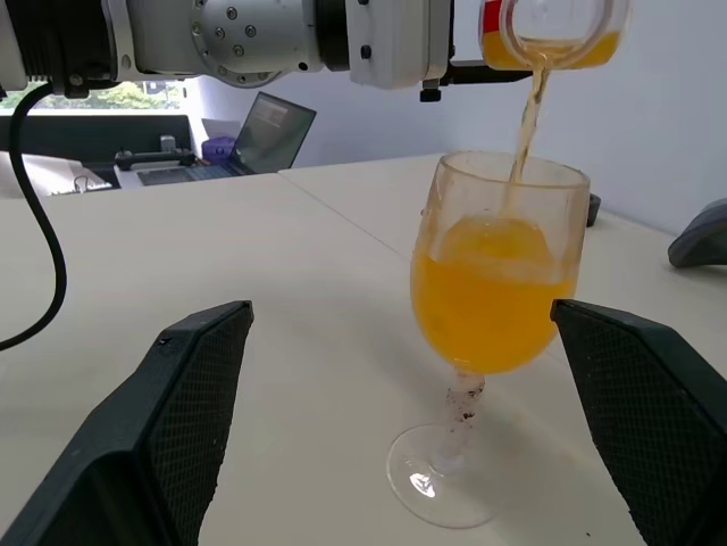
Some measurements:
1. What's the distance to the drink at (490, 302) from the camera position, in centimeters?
Approximately 17.5 cm.
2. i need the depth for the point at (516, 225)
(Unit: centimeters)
The depth is 17.0 cm.
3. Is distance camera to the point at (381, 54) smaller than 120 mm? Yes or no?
No
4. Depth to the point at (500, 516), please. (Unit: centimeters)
The depth is 23.1 cm.
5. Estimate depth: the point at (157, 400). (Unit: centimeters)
6.2 cm from the camera.
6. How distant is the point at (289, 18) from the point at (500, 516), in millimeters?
approx 272 mm
